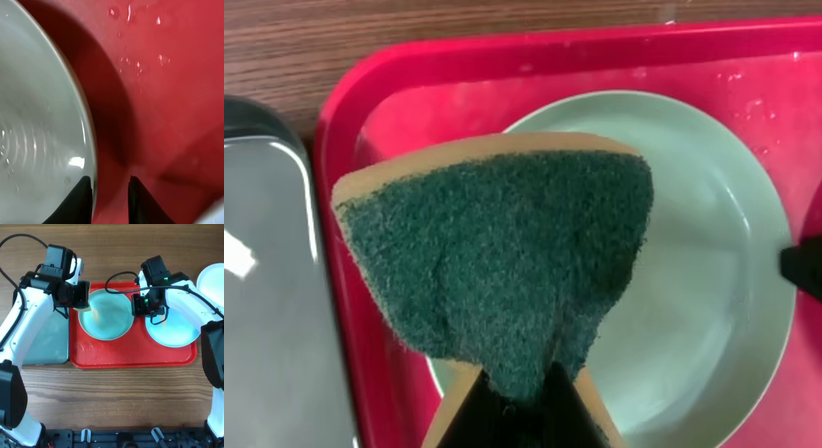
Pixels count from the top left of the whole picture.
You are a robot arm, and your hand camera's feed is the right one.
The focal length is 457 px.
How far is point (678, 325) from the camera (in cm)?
23.7
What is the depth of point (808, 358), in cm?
26.0
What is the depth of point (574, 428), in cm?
6.6
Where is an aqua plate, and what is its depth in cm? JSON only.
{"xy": [708, 281], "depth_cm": 24.0}
